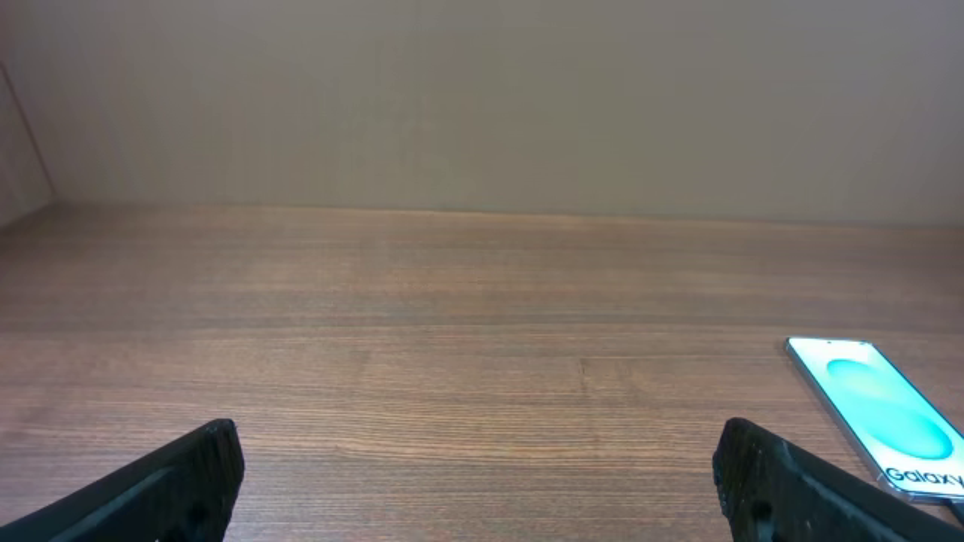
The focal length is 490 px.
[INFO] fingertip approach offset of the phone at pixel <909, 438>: 0.16 m
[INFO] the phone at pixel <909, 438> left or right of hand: right
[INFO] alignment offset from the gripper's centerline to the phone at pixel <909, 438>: right 0.28 m, down 0.16 m
